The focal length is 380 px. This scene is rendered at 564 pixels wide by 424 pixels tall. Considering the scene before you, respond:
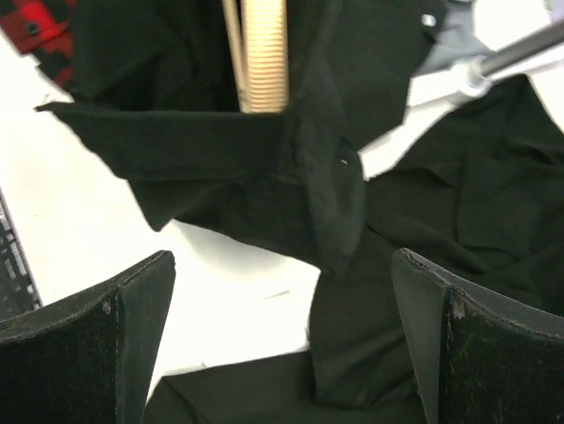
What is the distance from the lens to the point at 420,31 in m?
0.39

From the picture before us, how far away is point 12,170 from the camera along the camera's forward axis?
0.32 meters

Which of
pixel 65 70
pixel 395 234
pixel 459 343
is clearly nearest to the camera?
pixel 459 343

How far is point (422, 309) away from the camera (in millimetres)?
116

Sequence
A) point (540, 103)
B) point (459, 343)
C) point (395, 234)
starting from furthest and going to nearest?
point (540, 103) → point (395, 234) → point (459, 343)

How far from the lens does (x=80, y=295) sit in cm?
9.6

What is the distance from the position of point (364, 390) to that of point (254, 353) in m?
0.12

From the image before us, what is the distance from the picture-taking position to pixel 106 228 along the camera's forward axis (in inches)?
13.17

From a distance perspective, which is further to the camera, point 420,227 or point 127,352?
point 420,227

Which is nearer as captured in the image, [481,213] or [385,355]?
[385,355]

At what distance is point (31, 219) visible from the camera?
12.55 inches

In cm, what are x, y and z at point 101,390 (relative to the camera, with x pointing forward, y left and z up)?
(9.0, 4.4, -4.3)

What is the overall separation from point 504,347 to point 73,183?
34.9 centimetres

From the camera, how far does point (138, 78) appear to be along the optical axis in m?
0.29

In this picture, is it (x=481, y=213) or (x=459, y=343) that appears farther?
(x=481, y=213)

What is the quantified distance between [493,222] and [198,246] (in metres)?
0.34

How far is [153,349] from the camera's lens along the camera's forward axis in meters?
0.12

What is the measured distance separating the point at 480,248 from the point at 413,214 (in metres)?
0.09

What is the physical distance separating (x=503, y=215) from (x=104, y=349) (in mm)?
464

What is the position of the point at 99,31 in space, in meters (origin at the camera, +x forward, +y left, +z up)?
(0.280, 0.137, 0.135)

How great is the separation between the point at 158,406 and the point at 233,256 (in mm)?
146

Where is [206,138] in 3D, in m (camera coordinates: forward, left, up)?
(0.155, 0.031, 0.030)

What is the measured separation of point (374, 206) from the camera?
0.41 m
